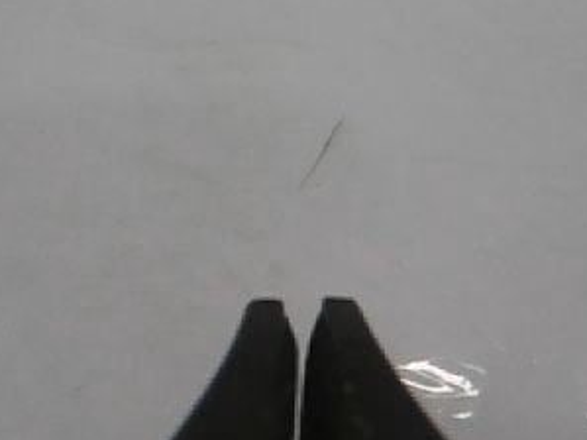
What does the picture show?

Two dark gripper fingers over a plain, pale grey surface with a thin dark line on it and a bright glare at the lower right.

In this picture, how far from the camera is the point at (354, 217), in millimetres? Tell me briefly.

That's 198 mm.

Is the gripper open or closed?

Nearly closed, with a narrow gap

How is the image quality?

The image is soft and low in detail, with dull lighting and a bright reflection at the lower right.

